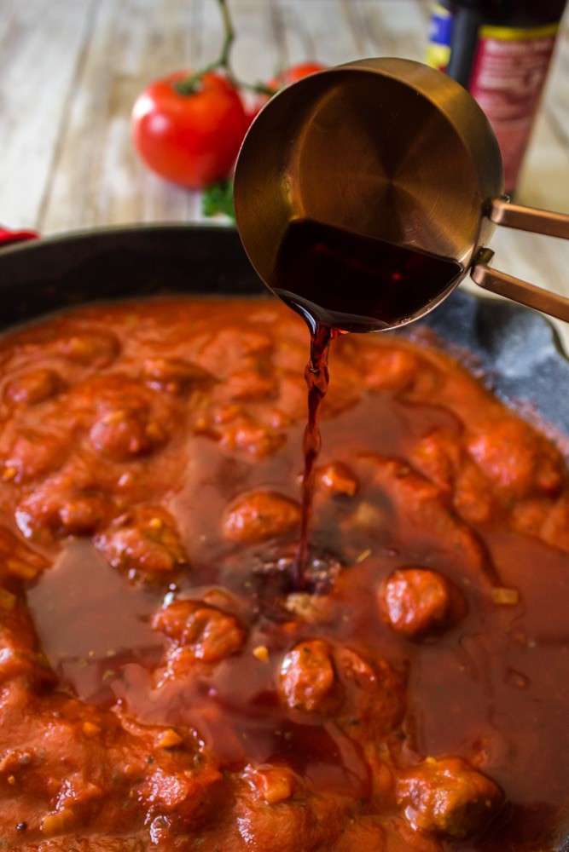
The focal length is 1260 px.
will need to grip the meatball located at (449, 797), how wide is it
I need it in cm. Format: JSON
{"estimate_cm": 3.0}

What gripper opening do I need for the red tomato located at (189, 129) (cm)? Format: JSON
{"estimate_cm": 5.9}

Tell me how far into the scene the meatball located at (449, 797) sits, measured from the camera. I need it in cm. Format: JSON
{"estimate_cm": 36.2}

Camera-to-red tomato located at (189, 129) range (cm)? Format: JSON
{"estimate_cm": 64.0}

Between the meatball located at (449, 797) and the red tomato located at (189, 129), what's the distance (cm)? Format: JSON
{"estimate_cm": 39.2}

